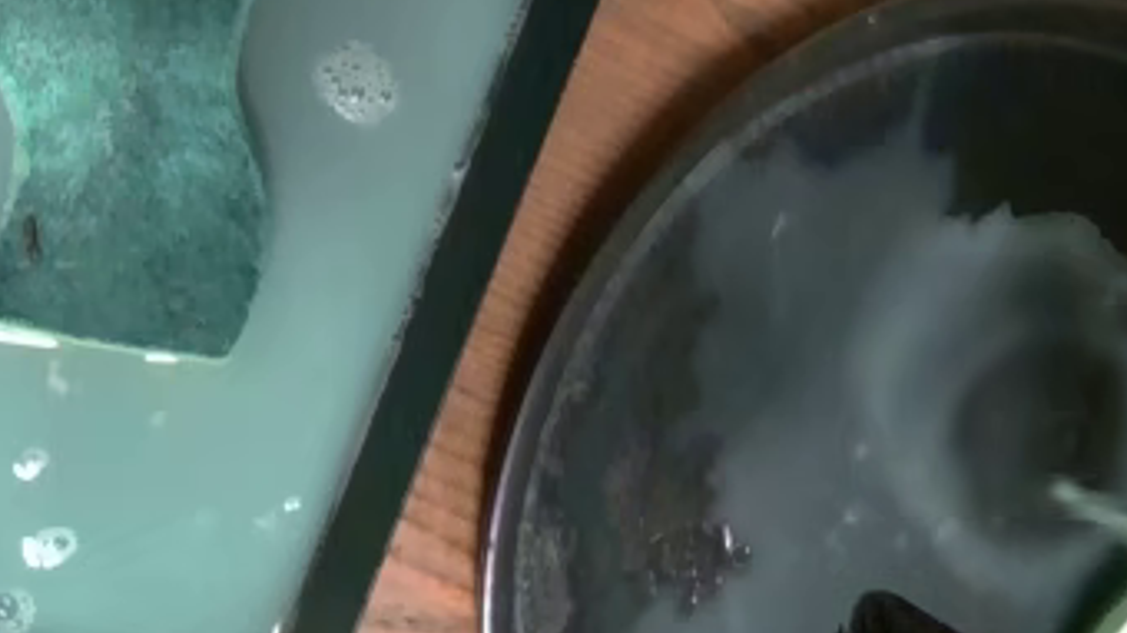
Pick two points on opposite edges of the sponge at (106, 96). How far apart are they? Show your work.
True span ≈ 5.5 cm
Endpoints: (4, 91), (240, 103)
Span in pixels = √((240 - 4)² + (103 - 91)²) = 236 px
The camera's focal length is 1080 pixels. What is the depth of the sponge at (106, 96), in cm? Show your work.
Depth = focal length × true span / span in pixels = 1080 × 5.5 / 236 = 25.2 cm
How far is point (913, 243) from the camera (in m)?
0.334
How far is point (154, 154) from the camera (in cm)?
25.2
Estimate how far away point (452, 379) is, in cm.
27.9
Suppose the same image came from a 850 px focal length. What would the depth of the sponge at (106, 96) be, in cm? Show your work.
Depth = focal length × true span / span in pixels = 850 × 5.5 / 236 = 19.8 cm
